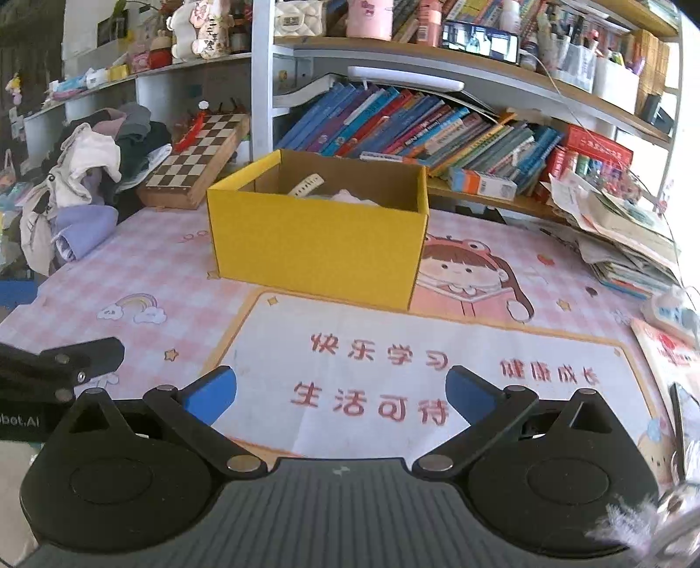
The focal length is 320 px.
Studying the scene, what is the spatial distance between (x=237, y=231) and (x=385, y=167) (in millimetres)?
253

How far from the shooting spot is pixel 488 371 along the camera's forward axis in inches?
11.62

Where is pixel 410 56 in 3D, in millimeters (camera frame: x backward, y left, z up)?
(-560, -155, 505)

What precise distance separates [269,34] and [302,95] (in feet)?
0.506

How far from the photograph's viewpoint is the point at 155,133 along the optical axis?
62.9cm

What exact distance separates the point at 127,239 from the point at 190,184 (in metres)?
0.154

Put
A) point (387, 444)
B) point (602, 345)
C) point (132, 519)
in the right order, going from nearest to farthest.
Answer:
point (132, 519), point (387, 444), point (602, 345)

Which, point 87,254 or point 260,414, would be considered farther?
point 87,254

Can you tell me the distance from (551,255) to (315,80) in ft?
1.888

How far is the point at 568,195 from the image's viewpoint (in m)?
0.509

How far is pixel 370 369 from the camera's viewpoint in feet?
0.961

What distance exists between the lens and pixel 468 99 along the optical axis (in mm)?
581

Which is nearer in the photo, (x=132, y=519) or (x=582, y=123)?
(x=132, y=519)

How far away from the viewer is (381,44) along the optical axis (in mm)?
479

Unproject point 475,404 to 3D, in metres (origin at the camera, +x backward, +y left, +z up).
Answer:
(-0.099, -0.046, -0.039)

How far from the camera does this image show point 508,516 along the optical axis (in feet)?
0.126

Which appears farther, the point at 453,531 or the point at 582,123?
the point at 582,123

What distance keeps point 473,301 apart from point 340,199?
215 mm

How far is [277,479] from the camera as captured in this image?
0.049m

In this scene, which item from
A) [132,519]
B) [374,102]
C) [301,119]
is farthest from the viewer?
[301,119]

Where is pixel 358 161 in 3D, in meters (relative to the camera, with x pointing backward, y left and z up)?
(-0.475, -0.032, 0.200)

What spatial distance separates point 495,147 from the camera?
601mm

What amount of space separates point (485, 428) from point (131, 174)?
2.358ft
